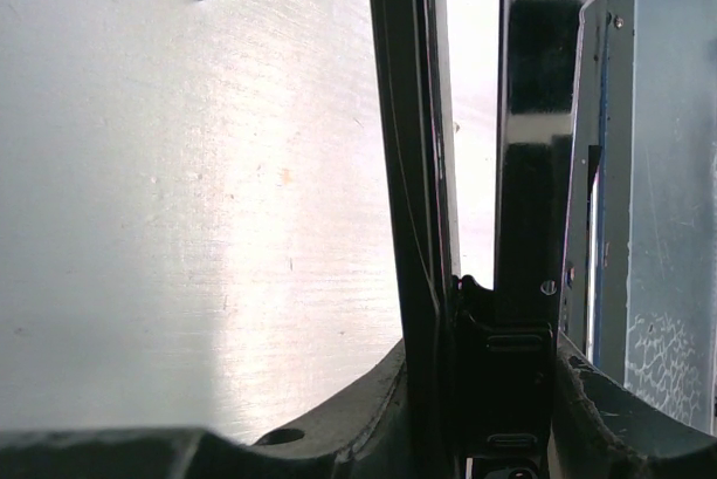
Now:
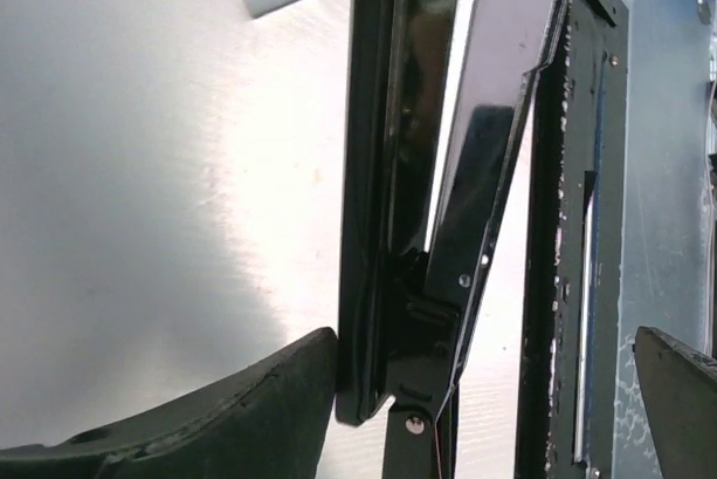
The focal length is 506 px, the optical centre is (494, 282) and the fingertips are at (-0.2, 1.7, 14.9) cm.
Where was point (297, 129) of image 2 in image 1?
[259, 125]
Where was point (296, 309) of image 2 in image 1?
[271, 326]
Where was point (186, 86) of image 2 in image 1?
[119, 84]
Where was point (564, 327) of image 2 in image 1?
[569, 313]
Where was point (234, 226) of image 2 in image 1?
[190, 241]
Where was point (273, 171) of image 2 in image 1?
[232, 175]
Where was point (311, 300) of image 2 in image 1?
[288, 314]
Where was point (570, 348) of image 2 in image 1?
[576, 335]
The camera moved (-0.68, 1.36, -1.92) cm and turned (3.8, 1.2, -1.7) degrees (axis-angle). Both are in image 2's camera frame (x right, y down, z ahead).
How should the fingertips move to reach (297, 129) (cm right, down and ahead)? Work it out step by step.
Same point in image 1: (259, 125)
Lens distortion: small
Without the rotation = (259, 125) rotated by (-3.8, -1.2, 1.7) degrees = (255, 153)
Shift in x = 255 - 297 = -42 px
Pixels from centre = 255 - 494 = -239 px
Depth = (focal length * move right - pixels from centre * move ahead) / shift = (506 * (-0.68) - (-239) * (-1.92)) / (-42) = (-344.08 - 458.88) / (-42) = -802.96 / (-42) = 19.1 cm
Right of the camera = (x - centre x) * depth / focal length = (297 - 494) * 19.1 / 506 = -7.4 cm
Down from the camera = (y - centre y) * depth / focal length = (129 - 282) * 19.1 / 506 = -5.8 cm
From the fingertips = (right, down, depth) - fingertips = (-7.4, -5.8, 19.1) - (-0.2, 1.7, 14.9) = (-7.2, -7.5, 4.2) cm
Would the fingertips close on that exact spot? no
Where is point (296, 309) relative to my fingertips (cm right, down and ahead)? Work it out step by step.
Same point in image 1: (271, 326)
Lens distortion: small
Without the rotation = (271, 326) rotated by (-3.8, -1.2, 1.7) degrees = (255, 354)
Shift in y = 354 - 309 = 45 px
Pixels from centre = 354 - 282 = 72 px
Depth = (focal length * move down - pixels from centre * move ahead) / shift = (506 * 1.36 - 72 * (-1.92)) / 45 = (688.16 - (-138.24)) / 45 = 826.4 / 45 = 18.4 cm
Right of the camera = (x - centre x) * depth / focal length = (296 - 494) * 18.4 / 506 = -7.2 cm
Down from the camera = (y - centre y) * depth / focal length = (309 - 282) * 18.4 / 506 = 1.0 cm
From the fingertips = (right, down, depth) - fingertips = (-7.2, 1.0, 18.4) - (-0.2, 1.7, 14.9) = (-7.0, -0.7, 3.5) cm
Would the fingertips close on that exact spot? no
